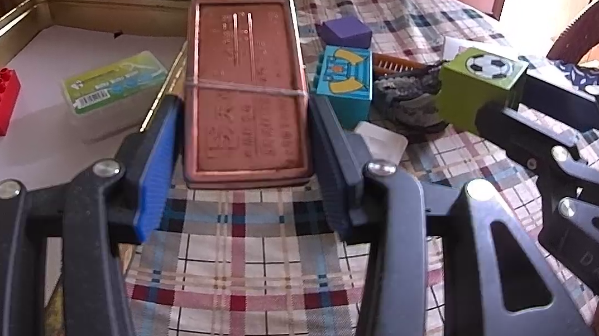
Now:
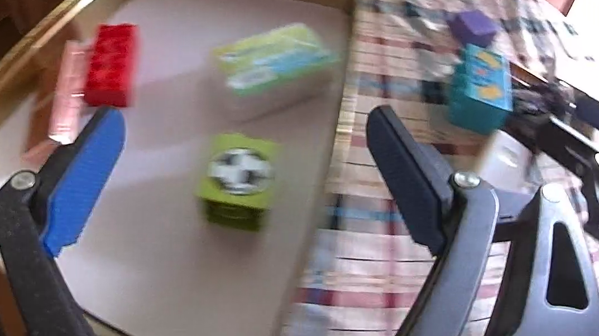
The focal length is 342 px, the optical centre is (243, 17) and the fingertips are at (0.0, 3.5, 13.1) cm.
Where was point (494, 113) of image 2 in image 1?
[357, 105]
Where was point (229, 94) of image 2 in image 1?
[73, 114]
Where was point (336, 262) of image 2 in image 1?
[177, 262]
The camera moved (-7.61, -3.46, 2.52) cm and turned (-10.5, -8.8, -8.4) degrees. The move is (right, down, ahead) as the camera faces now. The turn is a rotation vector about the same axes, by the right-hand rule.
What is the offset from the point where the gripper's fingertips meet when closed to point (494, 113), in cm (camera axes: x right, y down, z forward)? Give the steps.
Match in image 1: (357, 105)
Lens distortion: too large to triangulate
Depth ≈ 18.6 cm
Right of the camera ≈ 17.8 cm
Down from the camera ≈ 6.8 cm
From the fingertips = (right, down, depth) - fingertips = (17.8, 6.8, 18.6) - (0.0, 3.5, 13.1) = (17.8, 3.3, 5.5) cm
Between the fingers? no
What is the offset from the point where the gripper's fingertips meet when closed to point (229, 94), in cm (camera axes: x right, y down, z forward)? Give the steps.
Match in image 1: (73, 114)
Lens distortion: too large to triangulate
Depth ≈ 19.2 cm
Right of the camera = (x - centre x) * depth / focal length = (229 - 243) * 19.2 / 342 = -0.8 cm
Down from the camera = (y - centre y) * depth / focal length = (94 - 17) * 19.2 / 342 = 4.3 cm
From the fingertips = (right, down, depth) - fingertips = (-0.8, 4.3, 19.2) - (0.0, 3.5, 13.1) = (-0.8, 0.8, 6.1) cm
Between the fingers? no
